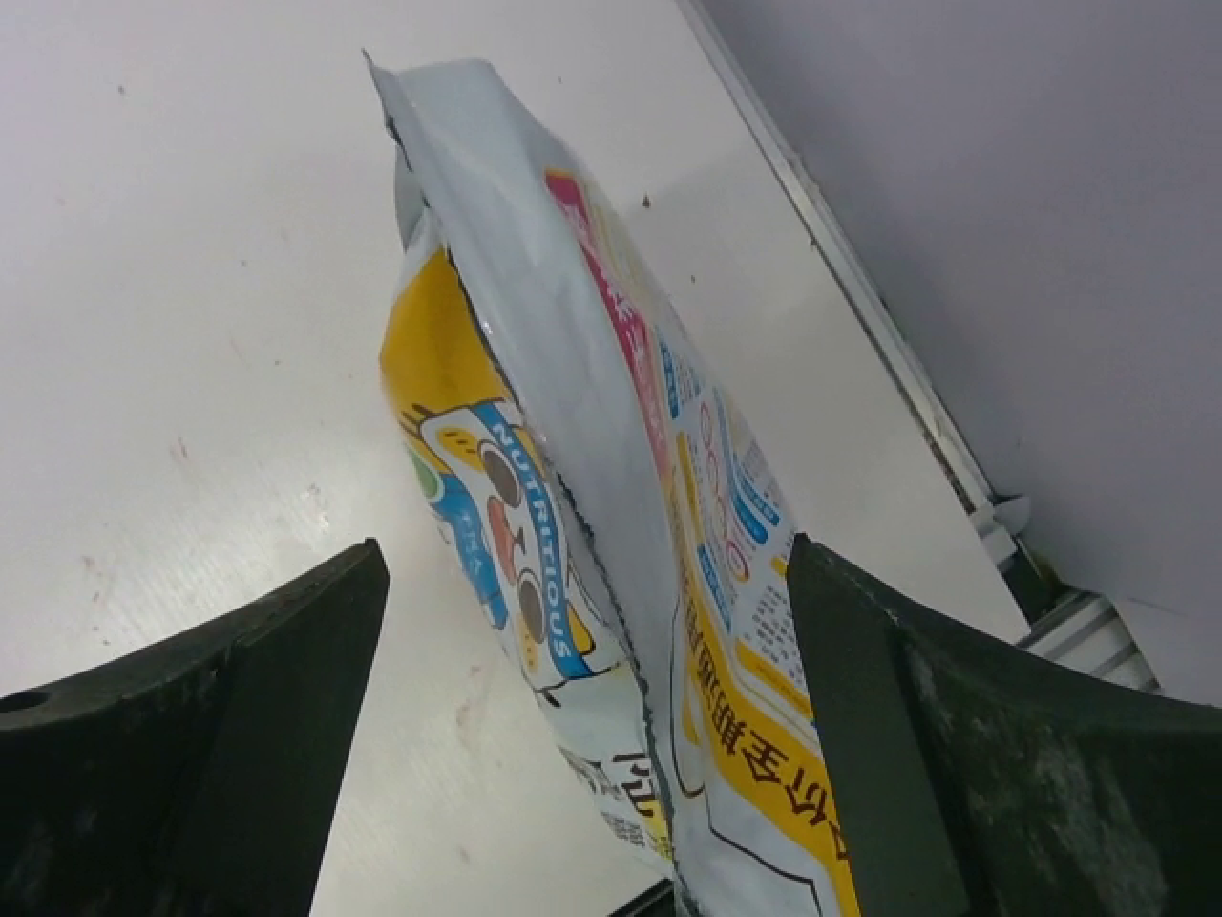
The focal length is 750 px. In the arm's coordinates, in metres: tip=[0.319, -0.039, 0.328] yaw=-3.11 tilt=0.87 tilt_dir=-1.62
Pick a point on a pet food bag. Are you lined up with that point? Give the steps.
Pet food bag: at (608, 505)
Where the gripper would land, going straight down: (579, 546)
Gap right in the picture ≈ 0.007 m
Gap up in the picture ≈ 0.010 m
Picture right, in the arm's axes = (cos(yaw), sin(yaw)) = (cos(-3.11), sin(-3.11)) = (-1.000, -0.032)
Picture up, in the arm's axes = (-sin(yaw), cos(yaw)) = (0.032, -1.000)
Move = gap right × picture right + gap up × picture up = 0.007 × (-1.000, -0.032) + 0.010 × (0.032, -1.000) = (-0.007, -0.010) m
New position = tip + move = (0.319, -0.039) + (-0.007, -0.010) = (0.312, -0.049) m
Length of the move = √((-0.007)² + (-0.010)²) = 0.012 m
Lined up (within 0.02 m)? 0.012 < 0.02, so yes
